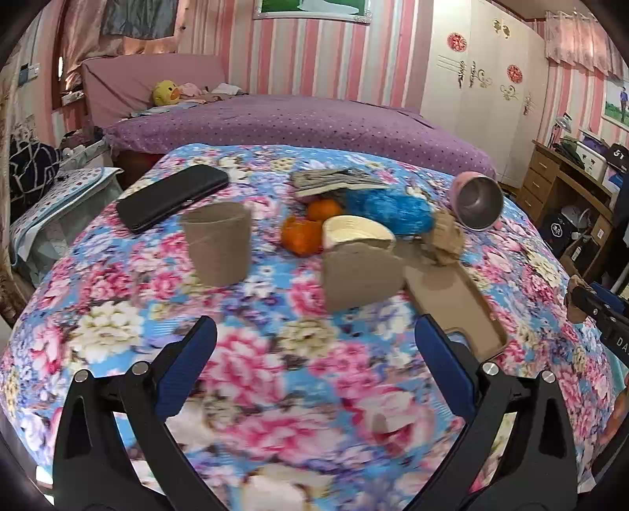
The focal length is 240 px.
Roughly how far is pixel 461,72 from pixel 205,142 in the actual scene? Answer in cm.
The distance is about 230 cm.
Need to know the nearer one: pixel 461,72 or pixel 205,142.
It's pixel 205,142.
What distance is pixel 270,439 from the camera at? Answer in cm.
9 cm or so.
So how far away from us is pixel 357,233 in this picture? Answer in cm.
Roughly 21 cm from the viewpoint.
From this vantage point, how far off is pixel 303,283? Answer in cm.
I'd estimate 19 cm.
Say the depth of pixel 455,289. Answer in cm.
I'd say 19 cm.
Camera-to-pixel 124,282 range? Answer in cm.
I'd estimate 16 cm.
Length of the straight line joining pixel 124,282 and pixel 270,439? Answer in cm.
That's roughly 17 cm.
